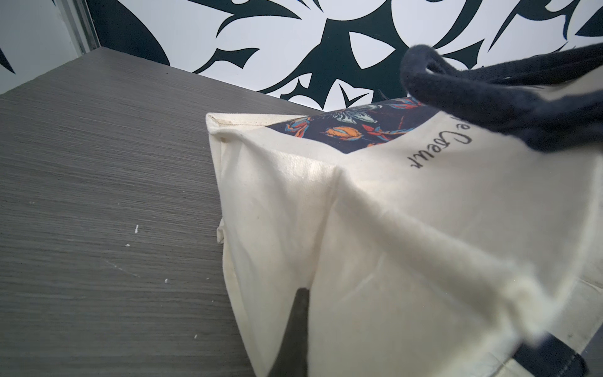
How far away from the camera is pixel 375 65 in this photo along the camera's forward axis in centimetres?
51.0

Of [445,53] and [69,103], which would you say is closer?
[69,103]

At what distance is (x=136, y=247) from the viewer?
0.214 metres

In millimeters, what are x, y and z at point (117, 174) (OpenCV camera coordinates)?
(-236, -8, 261)

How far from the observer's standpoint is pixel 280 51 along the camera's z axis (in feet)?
1.591

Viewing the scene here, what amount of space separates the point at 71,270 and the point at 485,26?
0.780 m

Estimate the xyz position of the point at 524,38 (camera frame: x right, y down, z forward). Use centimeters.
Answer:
(50.3, -31.0, 48.6)

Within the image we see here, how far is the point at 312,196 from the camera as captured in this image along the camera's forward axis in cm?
10.0

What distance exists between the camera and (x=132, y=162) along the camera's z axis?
27.9 cm

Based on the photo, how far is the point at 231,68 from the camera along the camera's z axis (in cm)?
50.2

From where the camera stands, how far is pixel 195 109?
1.299ft

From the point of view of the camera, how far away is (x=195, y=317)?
192 mm

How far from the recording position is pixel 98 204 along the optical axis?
9.10 inches

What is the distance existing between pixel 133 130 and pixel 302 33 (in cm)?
37.3

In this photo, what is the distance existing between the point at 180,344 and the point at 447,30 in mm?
678

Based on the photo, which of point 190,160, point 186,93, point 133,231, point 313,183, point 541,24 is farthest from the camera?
point 541,24

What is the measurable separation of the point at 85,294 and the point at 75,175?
0.142 meters

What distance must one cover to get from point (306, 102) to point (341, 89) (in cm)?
9.7

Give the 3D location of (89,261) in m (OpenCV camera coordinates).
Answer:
(-0.203, 0.070, 0.196)

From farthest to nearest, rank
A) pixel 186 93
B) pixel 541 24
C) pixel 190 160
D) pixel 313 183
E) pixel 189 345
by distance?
1. pixel 541 24
2. pixel 186 93
3. pixel 190 160
4. pixel 189 345
5. pixel 313 183

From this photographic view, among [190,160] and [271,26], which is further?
[271,26]

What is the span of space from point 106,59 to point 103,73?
5.7cm
